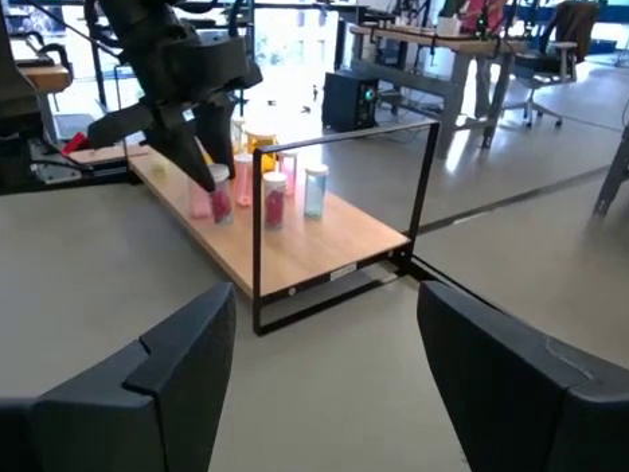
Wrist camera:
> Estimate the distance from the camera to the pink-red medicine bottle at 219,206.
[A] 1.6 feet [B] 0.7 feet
[A]
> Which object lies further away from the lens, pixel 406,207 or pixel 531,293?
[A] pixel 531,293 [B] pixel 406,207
[B]
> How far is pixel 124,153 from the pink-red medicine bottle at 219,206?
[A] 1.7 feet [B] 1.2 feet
[B]
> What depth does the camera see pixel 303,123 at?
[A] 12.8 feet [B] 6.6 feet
[A]
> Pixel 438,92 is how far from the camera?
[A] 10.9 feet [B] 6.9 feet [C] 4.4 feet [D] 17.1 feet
[A]
